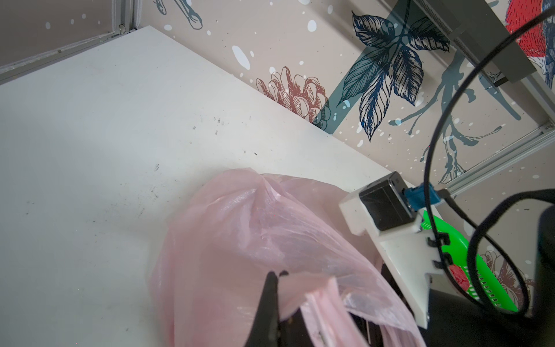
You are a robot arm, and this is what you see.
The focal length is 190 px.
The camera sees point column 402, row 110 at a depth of 25.0 inches.
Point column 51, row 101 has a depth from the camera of 9.9 inches.
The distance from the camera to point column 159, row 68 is 16.0 inches.
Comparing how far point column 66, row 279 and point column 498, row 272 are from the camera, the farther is point column 498, row 272.
